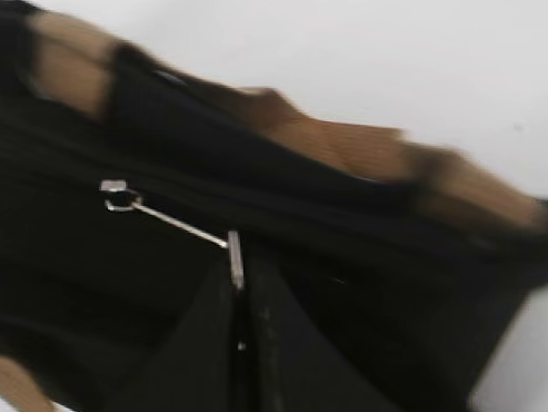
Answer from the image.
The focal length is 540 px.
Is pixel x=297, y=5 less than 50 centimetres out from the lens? yes
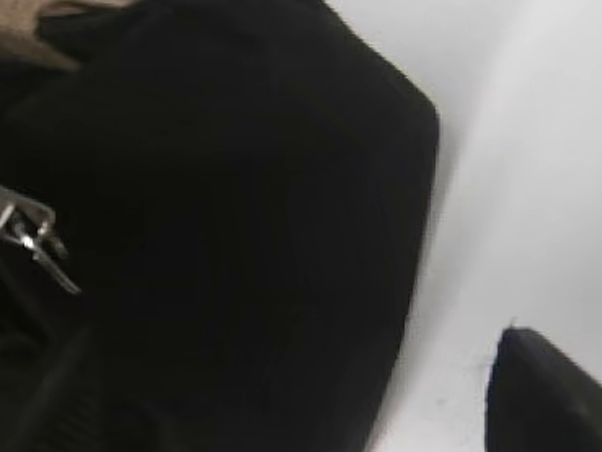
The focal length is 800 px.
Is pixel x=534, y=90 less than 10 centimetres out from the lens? no
